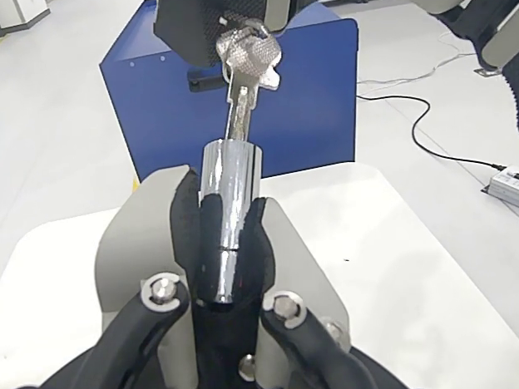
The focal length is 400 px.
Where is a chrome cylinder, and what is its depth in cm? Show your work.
Pixel: (229, 162)
Edges: (223, 303), (233, 139)
Apparent size = sqrt((233 - 223)**2 + (303 - 139)**2) = 164 px
Physical size ~ 5.0 cm
Depth = focal length * physical size / apparent size = 400 * 5.0 / 164 = 12.2 cm
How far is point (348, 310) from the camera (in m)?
0.437
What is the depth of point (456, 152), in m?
1.702
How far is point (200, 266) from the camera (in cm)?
11.2
